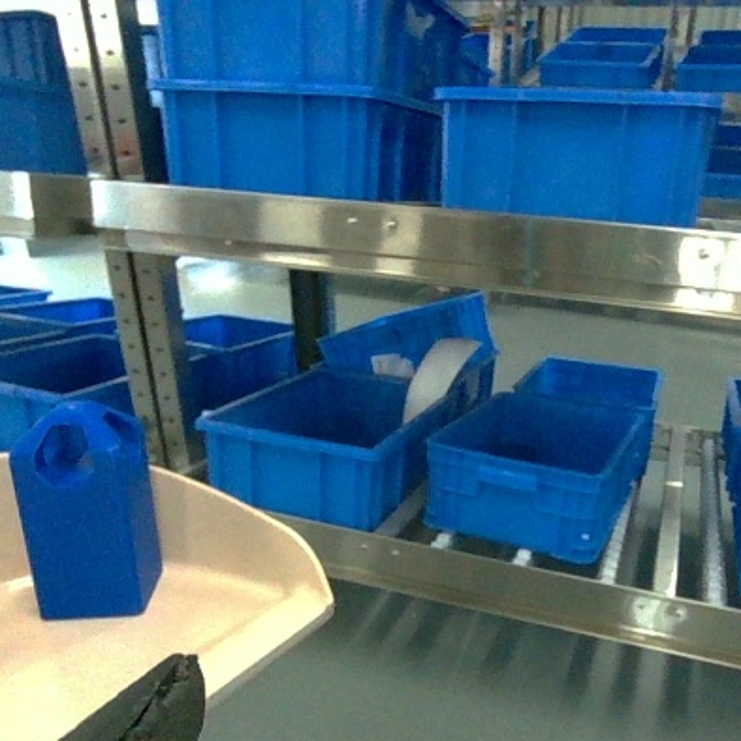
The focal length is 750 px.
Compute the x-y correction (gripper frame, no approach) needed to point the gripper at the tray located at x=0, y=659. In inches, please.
Left: 7.6 inches and down: 5.8 inches.
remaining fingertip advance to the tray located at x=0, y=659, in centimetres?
14.3 centimetres.
